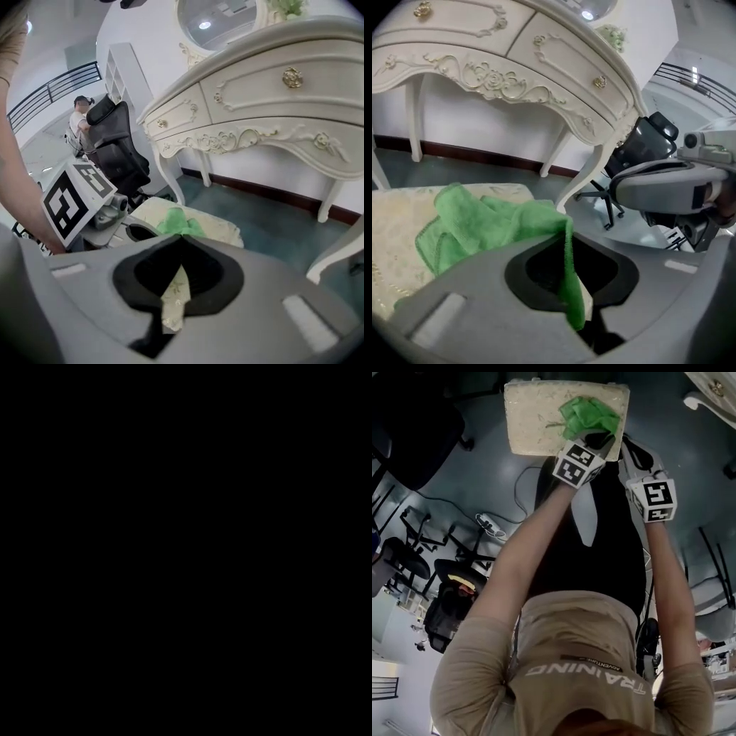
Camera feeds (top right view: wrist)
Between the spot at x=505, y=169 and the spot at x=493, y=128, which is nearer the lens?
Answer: the spot at x=493, y=128
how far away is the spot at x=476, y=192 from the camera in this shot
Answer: roughly 14.3 centimetres
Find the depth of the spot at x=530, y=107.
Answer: roughly 56.3 centimetres
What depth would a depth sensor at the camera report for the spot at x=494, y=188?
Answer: roughly 16.2 centimetres
